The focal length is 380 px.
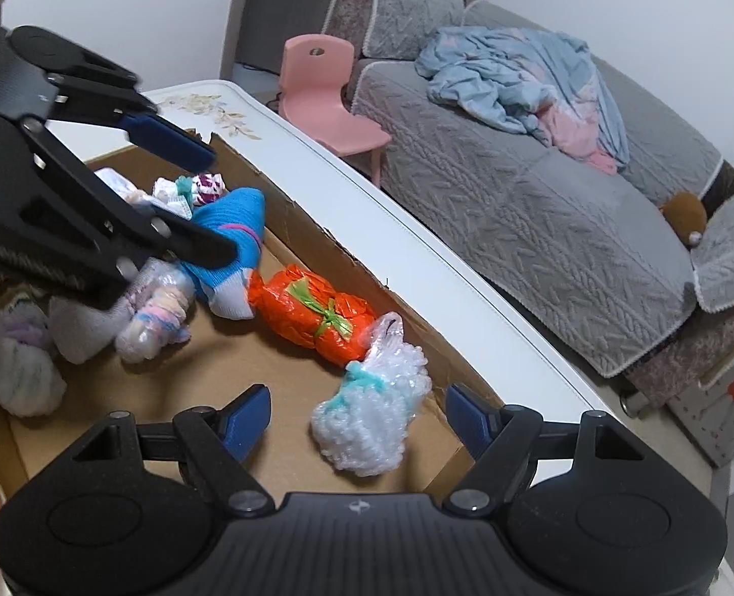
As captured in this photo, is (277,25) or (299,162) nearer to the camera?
(299,162)

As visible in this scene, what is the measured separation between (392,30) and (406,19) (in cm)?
7.3

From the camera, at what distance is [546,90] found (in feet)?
2.936

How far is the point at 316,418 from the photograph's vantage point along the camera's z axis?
0.559ft

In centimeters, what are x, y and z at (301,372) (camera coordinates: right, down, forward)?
(-3.8, 4.3, 21.2)

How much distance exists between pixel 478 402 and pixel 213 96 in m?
0.504

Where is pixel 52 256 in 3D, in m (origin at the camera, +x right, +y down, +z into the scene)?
(-0.083, -0.011, 0.073)

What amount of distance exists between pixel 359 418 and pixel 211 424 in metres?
0.072

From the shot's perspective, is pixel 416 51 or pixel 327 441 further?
pixel 416 51

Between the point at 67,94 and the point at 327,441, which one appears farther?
the point at 327,441

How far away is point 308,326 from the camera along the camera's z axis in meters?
0.197

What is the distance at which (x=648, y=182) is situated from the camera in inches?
39.55

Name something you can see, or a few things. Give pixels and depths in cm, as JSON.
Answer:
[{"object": "sock", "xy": [231, 221], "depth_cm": 21.4}, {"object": "box", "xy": [309, 221], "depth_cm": 23.9}]

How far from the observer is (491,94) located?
0.889 metres

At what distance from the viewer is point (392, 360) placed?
180 millimetres

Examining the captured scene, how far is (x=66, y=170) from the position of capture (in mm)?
83

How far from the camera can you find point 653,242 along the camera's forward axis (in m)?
0.768

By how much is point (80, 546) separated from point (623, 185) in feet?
4.400
